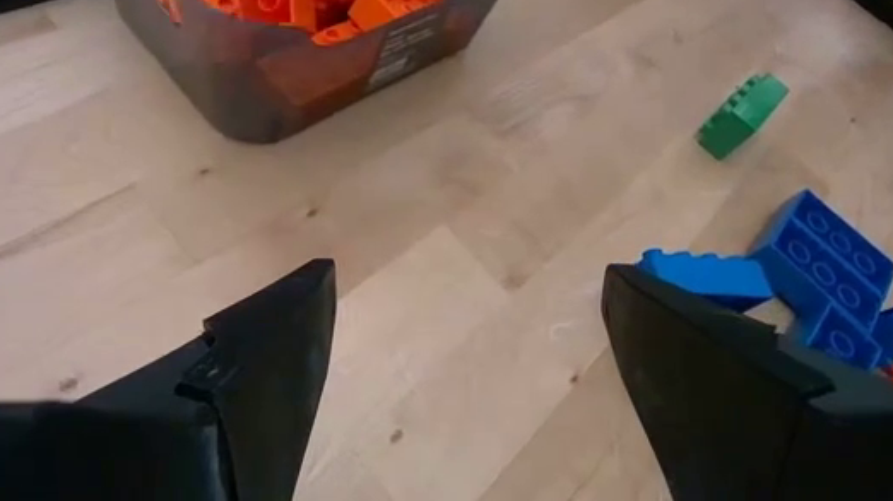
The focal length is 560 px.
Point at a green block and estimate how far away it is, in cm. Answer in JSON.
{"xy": [741, 117], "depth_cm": 33.3}
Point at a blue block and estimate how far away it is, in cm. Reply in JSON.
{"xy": [726, 279], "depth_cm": 26.4}
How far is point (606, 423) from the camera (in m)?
0.244
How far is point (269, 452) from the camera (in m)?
0.074
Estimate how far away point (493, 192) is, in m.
0.293
